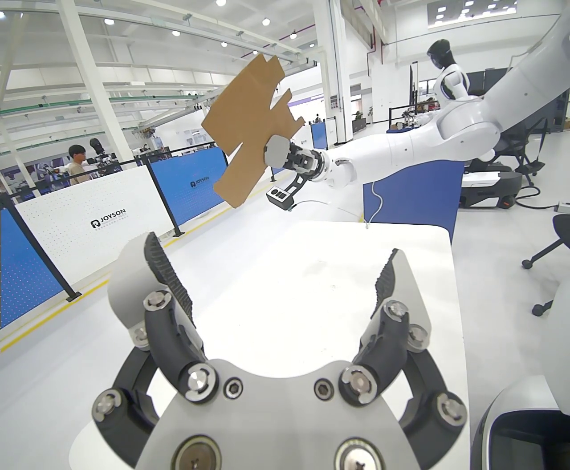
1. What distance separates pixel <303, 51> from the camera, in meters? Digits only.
5.78
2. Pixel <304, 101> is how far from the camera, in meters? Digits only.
6.33
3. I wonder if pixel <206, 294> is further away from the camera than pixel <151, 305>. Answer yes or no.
Yes.
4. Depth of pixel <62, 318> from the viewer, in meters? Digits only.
1.88
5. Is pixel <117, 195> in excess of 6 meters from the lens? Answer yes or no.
No.
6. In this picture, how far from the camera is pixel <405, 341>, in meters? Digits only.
0.07
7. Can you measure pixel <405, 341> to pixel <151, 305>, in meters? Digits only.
0.09
